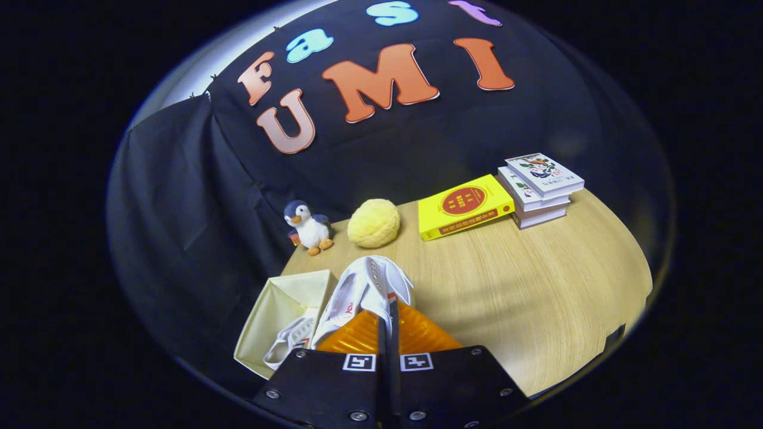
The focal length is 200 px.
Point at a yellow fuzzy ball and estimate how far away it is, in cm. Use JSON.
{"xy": [374, 223], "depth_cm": 53.1}
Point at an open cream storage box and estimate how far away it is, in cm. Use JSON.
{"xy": [275, 304], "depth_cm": 34.2}
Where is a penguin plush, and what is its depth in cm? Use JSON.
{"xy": [310, 227], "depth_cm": 65.6}
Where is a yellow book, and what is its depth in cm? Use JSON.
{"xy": [464, 207], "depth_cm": 50.1}
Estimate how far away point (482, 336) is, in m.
0.256
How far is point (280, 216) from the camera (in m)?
1.000
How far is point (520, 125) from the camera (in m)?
0.502
